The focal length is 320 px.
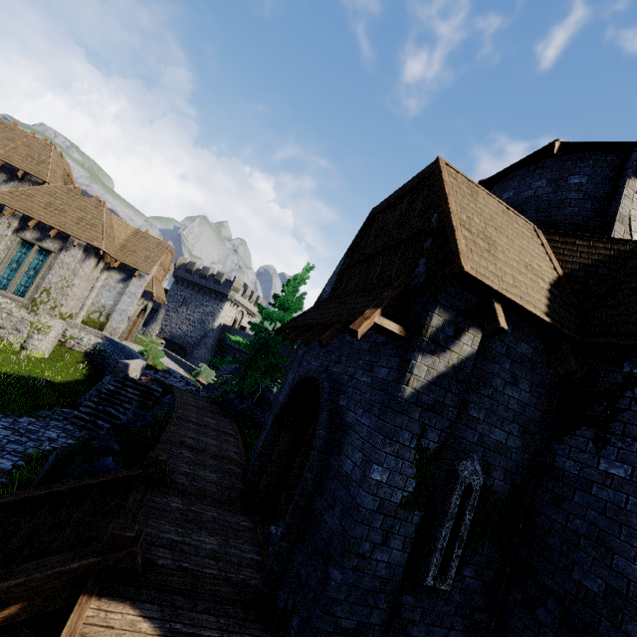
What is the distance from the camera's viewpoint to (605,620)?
3.90 meters

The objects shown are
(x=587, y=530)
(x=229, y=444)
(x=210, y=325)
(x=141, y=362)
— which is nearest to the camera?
(x=587, y=530)

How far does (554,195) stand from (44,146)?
33288 millimetres

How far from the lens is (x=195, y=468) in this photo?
912 cm

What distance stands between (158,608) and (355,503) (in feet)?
10.2

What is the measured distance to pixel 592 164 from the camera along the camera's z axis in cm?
809

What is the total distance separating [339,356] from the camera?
7043 millimetres

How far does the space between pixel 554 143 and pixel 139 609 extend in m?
12.5

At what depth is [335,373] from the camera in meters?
6.83

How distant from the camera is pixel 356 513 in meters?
4.14

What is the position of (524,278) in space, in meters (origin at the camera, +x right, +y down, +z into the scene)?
(3.48, -0.68, 5.39)

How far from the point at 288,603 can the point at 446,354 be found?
4281 millimetres

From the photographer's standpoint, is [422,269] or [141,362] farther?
[141,362]

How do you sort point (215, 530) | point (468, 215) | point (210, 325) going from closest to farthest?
point (468, 215) → point (215, 530) → point (210, 325)

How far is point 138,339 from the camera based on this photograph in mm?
33281

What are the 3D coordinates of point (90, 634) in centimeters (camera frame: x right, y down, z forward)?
(-265, 367, 370)

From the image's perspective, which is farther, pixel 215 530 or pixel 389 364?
pixel 215 530

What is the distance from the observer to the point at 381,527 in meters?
4.21

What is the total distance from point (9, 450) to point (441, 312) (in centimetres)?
1319

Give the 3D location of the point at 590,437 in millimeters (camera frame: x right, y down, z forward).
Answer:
(4140, 1809, 4844)

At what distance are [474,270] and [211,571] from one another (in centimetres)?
656

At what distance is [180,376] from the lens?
22859mm

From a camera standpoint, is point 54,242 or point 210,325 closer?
point 54,242
